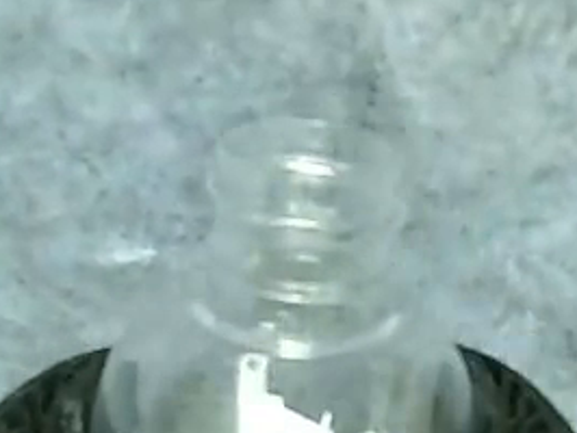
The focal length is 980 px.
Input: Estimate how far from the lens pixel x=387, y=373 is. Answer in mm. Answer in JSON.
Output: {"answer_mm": 113}
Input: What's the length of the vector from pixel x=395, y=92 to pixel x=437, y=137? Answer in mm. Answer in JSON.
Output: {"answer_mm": 7}
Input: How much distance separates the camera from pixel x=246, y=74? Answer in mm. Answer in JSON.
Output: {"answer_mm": 112}
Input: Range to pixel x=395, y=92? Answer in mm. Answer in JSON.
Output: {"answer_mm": 113}
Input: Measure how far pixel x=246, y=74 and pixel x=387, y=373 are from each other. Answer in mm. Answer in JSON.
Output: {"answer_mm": 38}
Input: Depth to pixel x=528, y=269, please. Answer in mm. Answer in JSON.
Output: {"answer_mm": 121}
